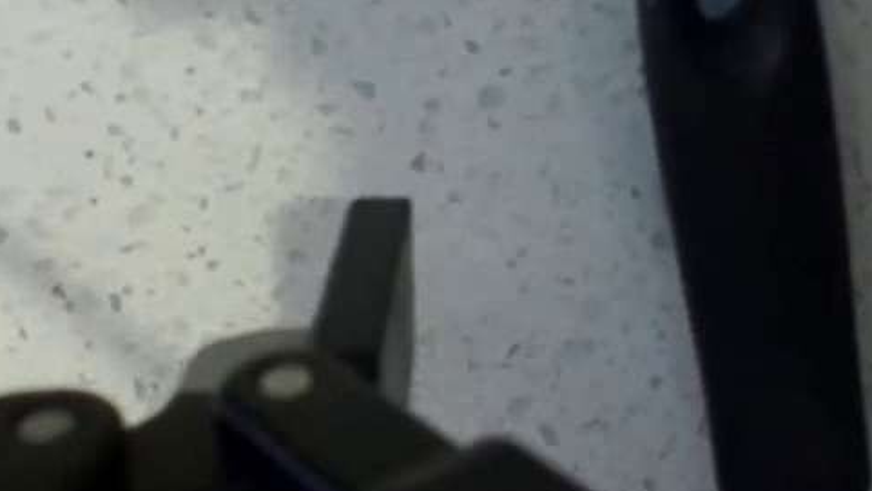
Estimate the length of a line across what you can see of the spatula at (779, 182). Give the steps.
Real size ≈ 2.7 cm
Endpoints: (665, 201), (842, 173)
Size in pixels = √((842 − 665)² + (201 − 173)²) = 179 px
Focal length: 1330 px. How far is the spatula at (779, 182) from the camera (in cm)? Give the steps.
Depth = focal length × real size / size in pixels = 1330 × 2.7 / 179 = 20.1 cm
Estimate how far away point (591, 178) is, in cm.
21.9
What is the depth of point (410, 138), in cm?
21.3
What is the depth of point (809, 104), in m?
0.195
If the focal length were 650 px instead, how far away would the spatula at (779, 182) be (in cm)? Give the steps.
Depth = focal length × real size / size in pixels = 650 × 2.7 / 179 = 9.8 cm
